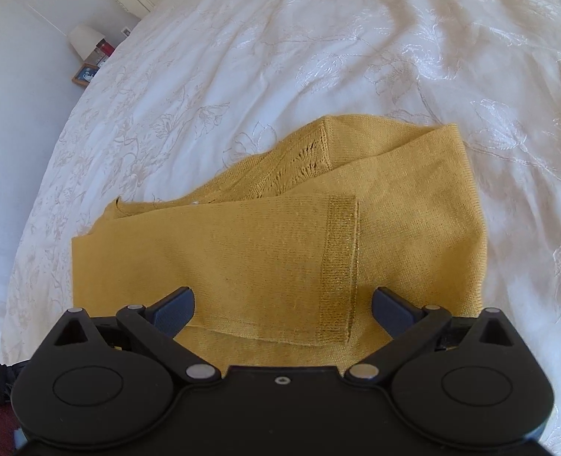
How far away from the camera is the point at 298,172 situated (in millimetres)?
192

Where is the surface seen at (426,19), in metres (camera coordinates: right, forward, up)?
(0.150, 0.198, 0.217)

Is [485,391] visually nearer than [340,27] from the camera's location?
Yes

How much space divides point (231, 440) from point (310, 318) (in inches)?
4.83

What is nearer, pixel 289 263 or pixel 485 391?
pixel 485 391

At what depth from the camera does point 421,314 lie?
0.290 feet

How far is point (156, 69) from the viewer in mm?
469

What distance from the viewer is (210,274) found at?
198 mm

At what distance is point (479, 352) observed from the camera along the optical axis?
53 mm

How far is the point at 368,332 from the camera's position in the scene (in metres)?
0.14

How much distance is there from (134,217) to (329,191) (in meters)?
0.20

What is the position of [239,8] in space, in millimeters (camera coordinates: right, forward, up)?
(-84, 425, 439)

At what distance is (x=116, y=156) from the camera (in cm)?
38.3

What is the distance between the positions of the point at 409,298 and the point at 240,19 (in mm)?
505

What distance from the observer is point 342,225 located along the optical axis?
16.4 centimetres

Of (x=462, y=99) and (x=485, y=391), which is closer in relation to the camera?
(x=485, y=391)
